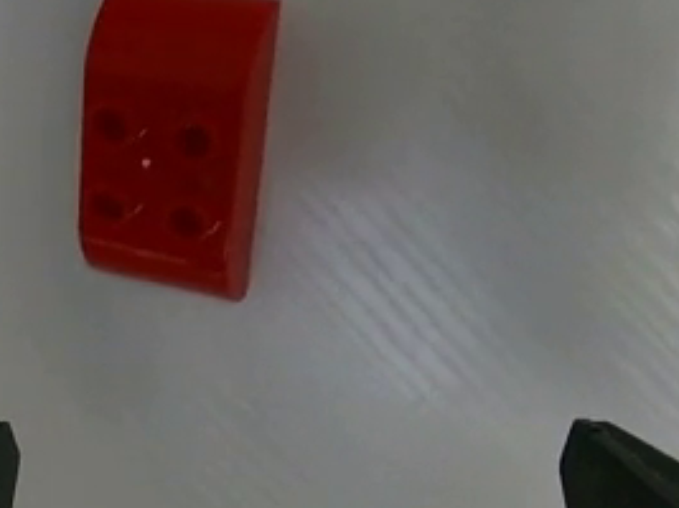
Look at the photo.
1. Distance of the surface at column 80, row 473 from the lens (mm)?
240 millimetres
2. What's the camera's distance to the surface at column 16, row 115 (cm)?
20.9 centimetres
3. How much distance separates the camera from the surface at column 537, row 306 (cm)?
20.1 centimetres
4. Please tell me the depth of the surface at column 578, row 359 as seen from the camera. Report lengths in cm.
20.3 centimetres
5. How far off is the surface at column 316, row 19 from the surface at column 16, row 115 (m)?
0.068 metres
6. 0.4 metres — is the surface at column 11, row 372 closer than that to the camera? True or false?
True
